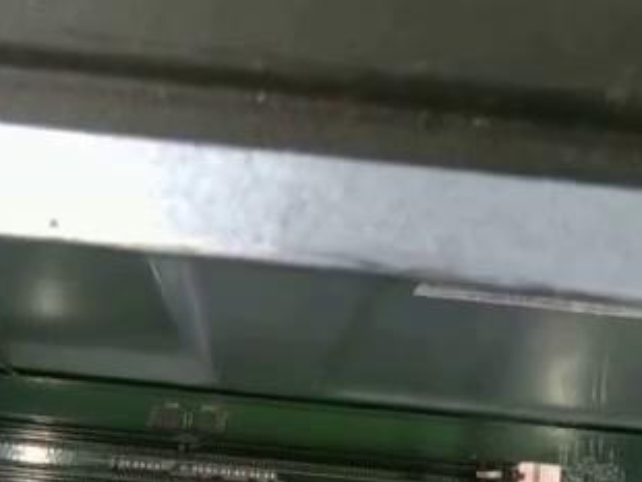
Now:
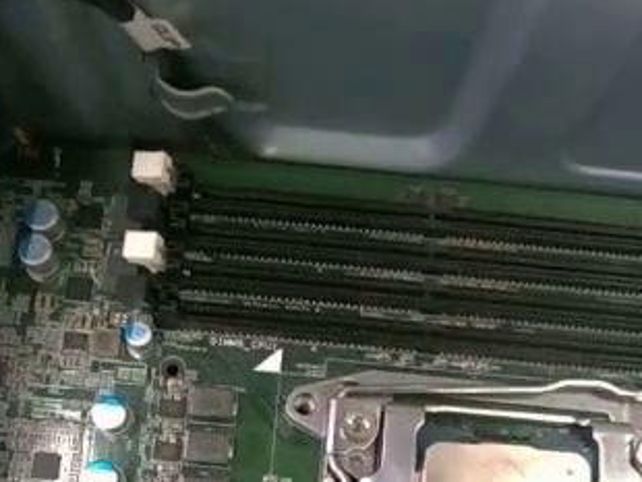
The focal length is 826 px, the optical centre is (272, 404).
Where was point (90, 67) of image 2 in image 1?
out of view
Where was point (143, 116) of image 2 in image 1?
out of view
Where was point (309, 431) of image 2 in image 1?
out of view
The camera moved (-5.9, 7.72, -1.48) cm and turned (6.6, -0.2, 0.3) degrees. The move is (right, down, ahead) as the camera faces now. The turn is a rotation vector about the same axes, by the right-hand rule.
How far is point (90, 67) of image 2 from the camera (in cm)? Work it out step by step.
Match in image 1: out of view, so can't triangulate
Estimated depth ≈ 18.0 cm
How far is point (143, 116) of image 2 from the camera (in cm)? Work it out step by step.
Match in image 1: out of view, so can't triangulate
Estimated depth ≈ 19.8 cm
